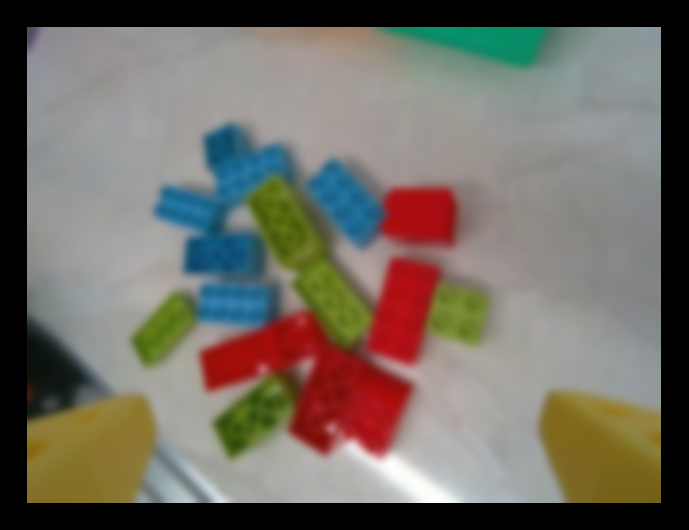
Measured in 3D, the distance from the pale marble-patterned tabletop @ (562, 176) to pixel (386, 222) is 11.3 cm.
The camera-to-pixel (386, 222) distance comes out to 24.8 cm.
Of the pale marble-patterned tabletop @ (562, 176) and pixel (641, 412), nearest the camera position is pixel (641, 412).
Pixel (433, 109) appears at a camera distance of 28.0 cm.
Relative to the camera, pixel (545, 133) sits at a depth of 24.8 cm.
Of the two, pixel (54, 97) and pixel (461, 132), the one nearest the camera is pixel (461, 132).
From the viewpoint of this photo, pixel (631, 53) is 23.6 cm away.
